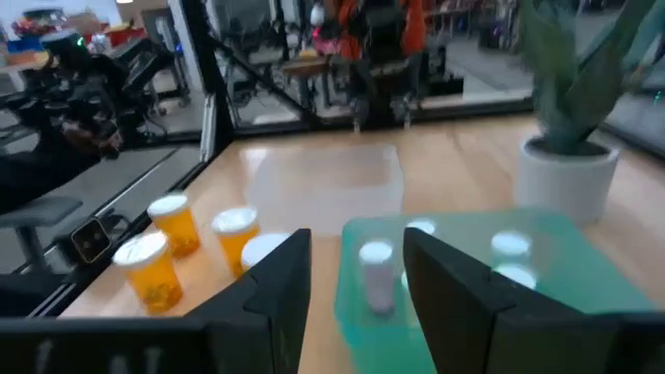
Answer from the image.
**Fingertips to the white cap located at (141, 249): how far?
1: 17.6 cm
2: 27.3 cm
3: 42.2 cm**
2: 27.3 cm

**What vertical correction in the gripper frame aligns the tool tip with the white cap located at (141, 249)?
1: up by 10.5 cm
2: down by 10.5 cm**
2: down by 10.5 cm

